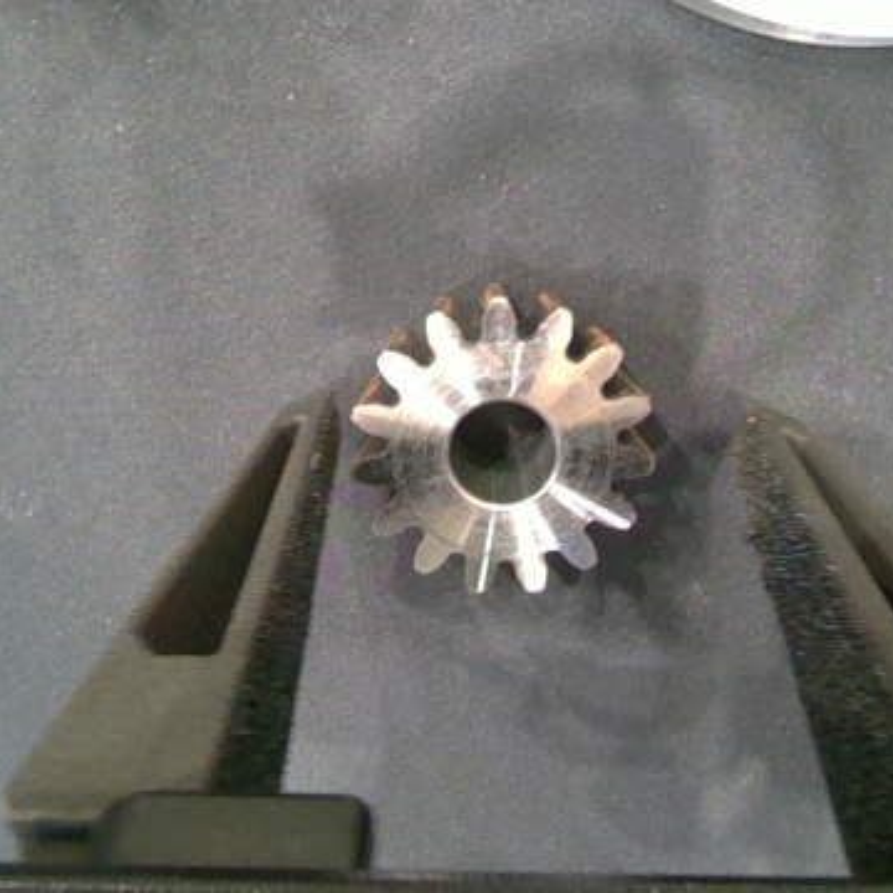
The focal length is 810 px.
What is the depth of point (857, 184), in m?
0.125
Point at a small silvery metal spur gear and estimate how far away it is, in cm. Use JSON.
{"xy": [472, 395], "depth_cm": 10.8}
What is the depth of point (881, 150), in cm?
12.4
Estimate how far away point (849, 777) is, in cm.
8.4
